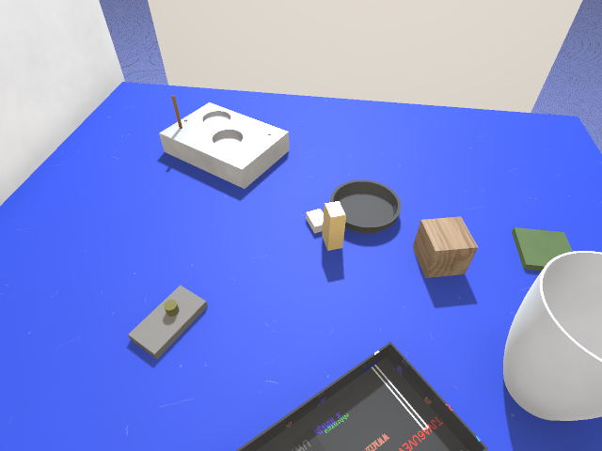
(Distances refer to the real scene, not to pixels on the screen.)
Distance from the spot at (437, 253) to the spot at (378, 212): 104 mm
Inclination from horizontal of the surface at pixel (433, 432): 0 deg
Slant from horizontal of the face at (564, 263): 90 deg
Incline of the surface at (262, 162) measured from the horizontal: 90 deg
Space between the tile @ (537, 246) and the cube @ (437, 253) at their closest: 62 mm
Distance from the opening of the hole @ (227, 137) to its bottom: 10 mm
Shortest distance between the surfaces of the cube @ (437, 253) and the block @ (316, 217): 93 mm
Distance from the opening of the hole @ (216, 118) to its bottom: 6 mm
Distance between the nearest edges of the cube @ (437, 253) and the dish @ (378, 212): 31 mm
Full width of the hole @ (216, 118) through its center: 39 mm
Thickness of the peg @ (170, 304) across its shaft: 11 mm
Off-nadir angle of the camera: 44 deg
